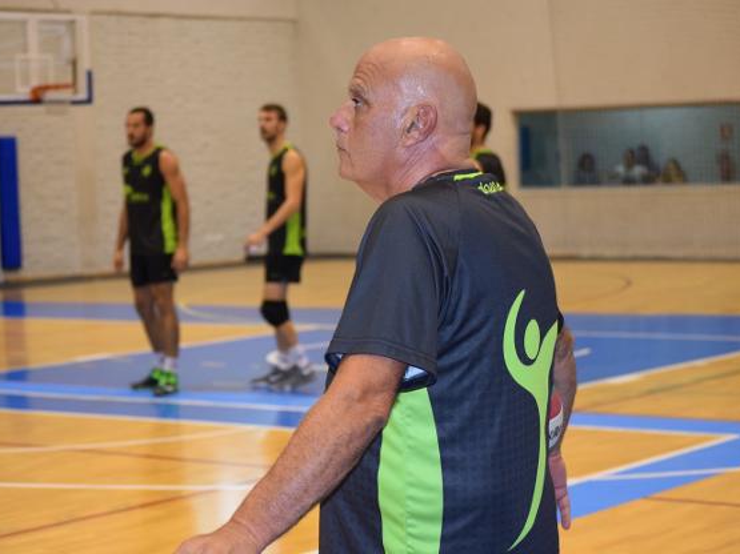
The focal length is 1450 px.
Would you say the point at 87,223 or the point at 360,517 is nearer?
the point at 360,517

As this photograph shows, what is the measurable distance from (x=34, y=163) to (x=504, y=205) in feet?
66.3

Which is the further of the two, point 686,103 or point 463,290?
point 686,103

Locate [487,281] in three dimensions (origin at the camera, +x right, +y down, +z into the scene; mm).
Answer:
(201, 8, 2491)

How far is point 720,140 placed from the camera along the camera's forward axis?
70.1 feet

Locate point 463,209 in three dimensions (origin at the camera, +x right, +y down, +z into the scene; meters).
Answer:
(0.16, -0.12, 2.50)

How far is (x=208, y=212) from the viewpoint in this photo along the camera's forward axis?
2444 cm

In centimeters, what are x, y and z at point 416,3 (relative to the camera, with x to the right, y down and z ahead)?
(77, -454, 2403)

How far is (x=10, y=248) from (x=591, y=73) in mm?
9184

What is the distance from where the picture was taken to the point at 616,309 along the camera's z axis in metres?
15.7

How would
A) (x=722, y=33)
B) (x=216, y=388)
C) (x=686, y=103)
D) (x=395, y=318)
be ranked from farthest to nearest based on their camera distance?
(x=686, y=103)
(x=722, y=33)
(x=216, y=388)
(x=395, y=318)

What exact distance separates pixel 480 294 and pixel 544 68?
2101 cm

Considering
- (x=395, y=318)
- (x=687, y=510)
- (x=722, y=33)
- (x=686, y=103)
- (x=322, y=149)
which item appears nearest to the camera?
(x=395, y=318)

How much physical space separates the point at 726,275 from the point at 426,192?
17378mm

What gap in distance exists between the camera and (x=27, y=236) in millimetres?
22093

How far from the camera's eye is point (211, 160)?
24.5 metres

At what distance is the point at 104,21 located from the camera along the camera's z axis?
22.6 metres

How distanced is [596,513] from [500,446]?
414 cm

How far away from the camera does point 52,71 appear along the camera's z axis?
57.9 ft

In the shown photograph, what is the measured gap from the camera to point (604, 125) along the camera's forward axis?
2245cm

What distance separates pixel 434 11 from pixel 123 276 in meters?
6.66

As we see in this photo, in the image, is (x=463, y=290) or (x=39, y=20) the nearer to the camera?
(x=463, y=290)

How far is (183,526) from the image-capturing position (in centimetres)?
649
